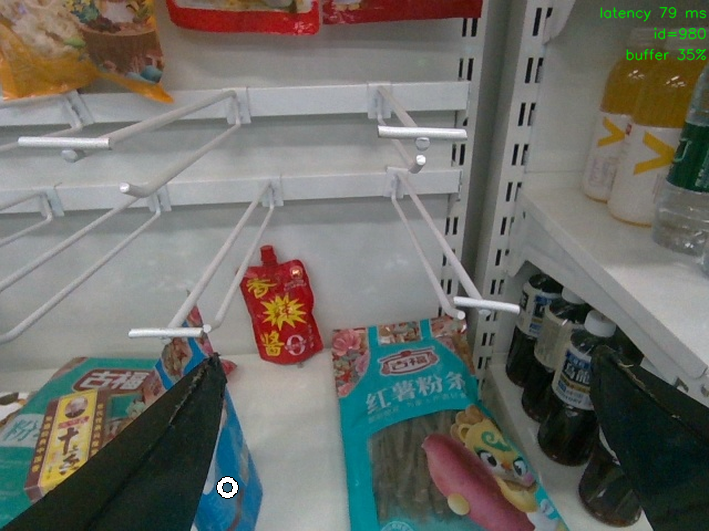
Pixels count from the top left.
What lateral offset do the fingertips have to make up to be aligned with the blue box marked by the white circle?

Left by 0.131 meters

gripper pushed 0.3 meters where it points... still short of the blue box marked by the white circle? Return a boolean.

False

